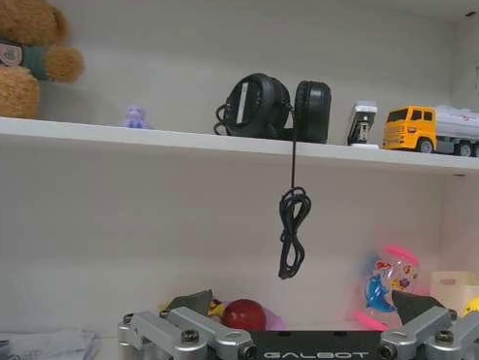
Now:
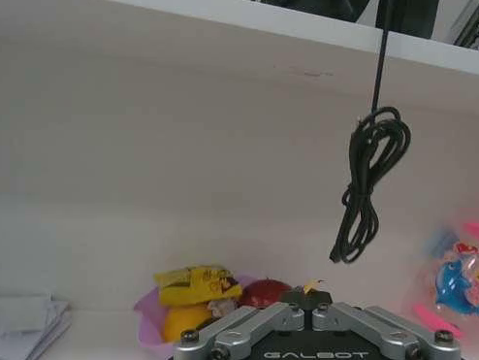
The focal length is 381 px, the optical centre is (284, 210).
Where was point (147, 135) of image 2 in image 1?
[149, 205]
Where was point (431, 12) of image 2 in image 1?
[323, 124]
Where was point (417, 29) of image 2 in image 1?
[316, 134]
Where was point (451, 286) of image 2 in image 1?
[376, 294]
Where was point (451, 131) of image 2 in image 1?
[365, 182]
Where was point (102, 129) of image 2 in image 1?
[116, 204]
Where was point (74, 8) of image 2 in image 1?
[118, 144]
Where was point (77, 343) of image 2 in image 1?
[108, 358]
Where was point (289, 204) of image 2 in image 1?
[254, 245]
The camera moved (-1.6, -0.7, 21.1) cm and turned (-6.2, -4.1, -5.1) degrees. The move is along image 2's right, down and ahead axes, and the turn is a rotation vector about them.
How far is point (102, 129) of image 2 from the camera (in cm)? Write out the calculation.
In image 1: (116, 204)
Lens distortion: small
With the camera's turn undone = (116, 204) rotated by (6.2, 4.1, 5.1) degrees = (149, 150)
Shift in x = 149 - 102 = 47 px
Pixels from centre = 149 - 284 = -135 px
Depth = (focal length × move right - pixels from centre × move ahead) / shift = (381 × (-1.6) - (-135) × 21.1) / 47 = (-609.6 - (-2848.5)) / 47 = 2238.9 / 47 = 47.6 cm
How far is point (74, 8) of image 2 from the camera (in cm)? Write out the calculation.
In image 1: (118, 144)
Lens distortion: small
With the camera's turn undone = (118, 144) rotated by (6.2, 4.1, 5.1) degrees = (154, 90)
Shift in y = 90 - 8 = 82 px
Pixels from centre = 90 - 210 = -120 px
Depth = (focal length × move down - pixels from centre × move ahead) / shift = (381 × (-0.7) - (-120) × 21.1) / 82 = (-266.7 - (-2532)) / 82 = 2265.3 / 82 = 27.6 cm
